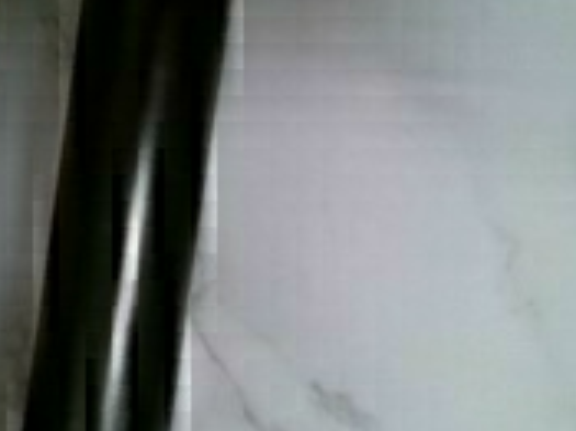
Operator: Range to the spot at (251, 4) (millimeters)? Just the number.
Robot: 234
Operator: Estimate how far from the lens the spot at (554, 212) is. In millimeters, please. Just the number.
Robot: 241
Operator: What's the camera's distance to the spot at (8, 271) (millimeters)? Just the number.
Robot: 232
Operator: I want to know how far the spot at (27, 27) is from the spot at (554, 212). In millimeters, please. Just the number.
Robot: 128
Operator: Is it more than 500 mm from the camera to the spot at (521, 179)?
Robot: nope
